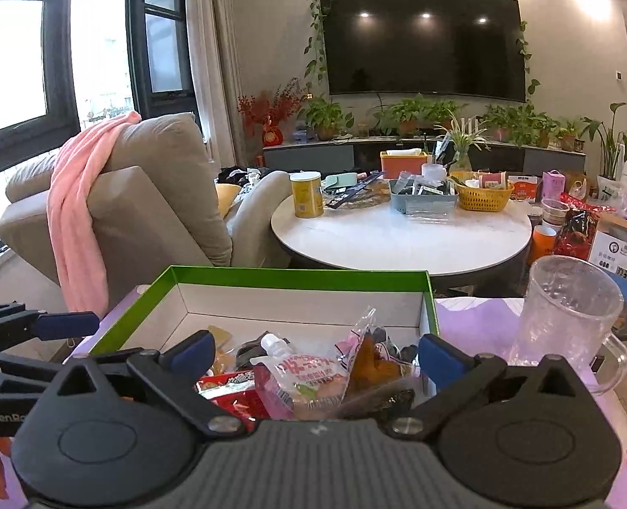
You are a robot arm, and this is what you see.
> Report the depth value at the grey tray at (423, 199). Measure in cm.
76.2 cm
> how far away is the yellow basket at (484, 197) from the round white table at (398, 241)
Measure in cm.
31.9 cm
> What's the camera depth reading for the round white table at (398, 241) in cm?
68.5 cm
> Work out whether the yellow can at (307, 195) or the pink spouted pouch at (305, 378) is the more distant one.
the yellow can
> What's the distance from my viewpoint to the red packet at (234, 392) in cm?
20.6 cm
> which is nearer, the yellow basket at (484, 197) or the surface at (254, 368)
the surface at (254, 368)
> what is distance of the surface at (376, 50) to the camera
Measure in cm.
193.0 cm
